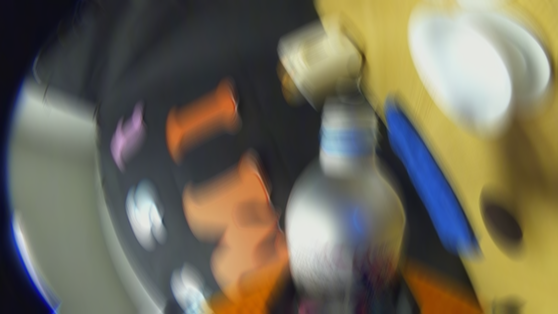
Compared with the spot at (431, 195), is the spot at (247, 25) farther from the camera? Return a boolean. True
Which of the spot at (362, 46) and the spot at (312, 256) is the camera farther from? The spot at (362, 46).
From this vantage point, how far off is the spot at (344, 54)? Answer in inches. Around 11.6 inches.
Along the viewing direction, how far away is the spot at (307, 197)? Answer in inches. Around 3.7 inches.
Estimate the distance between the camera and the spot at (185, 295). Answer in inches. Around 19.2 inches.
